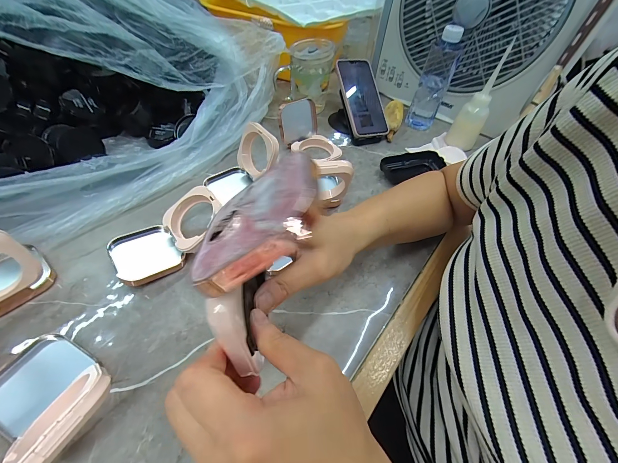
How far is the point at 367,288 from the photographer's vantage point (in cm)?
36.1

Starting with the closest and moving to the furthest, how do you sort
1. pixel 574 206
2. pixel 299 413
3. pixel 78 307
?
pixel 299 413 → pixel 574 206 → pixel 78 307

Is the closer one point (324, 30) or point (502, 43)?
point (502, 43)

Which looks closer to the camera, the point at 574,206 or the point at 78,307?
the point at 574,206

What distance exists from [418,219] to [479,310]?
125 millimetres

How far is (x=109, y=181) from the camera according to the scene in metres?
0.376

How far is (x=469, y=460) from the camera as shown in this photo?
9.52 inches

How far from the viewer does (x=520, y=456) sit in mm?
176

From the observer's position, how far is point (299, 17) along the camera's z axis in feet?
1.998

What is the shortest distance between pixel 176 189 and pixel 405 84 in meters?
0.543

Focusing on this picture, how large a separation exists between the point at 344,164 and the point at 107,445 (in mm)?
373

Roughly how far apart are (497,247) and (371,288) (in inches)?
6.10

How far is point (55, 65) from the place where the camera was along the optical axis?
0.446 meters

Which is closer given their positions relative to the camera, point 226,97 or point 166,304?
point 166,304

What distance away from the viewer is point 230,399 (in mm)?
132

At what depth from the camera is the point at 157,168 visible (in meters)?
0.406

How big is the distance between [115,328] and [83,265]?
10.5cm

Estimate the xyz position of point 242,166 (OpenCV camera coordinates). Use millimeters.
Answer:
(-105, -103, 445)

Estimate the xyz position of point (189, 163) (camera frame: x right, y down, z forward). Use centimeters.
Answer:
(-18.7, -10.7, 44.2)

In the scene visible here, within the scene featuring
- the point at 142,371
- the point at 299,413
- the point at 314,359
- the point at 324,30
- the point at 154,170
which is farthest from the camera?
the point at 324,30

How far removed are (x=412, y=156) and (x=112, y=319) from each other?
1.642 feet

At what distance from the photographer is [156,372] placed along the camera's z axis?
0.287 m

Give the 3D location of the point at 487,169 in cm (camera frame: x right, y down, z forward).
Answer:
(18.5, -6.5, 29.2)
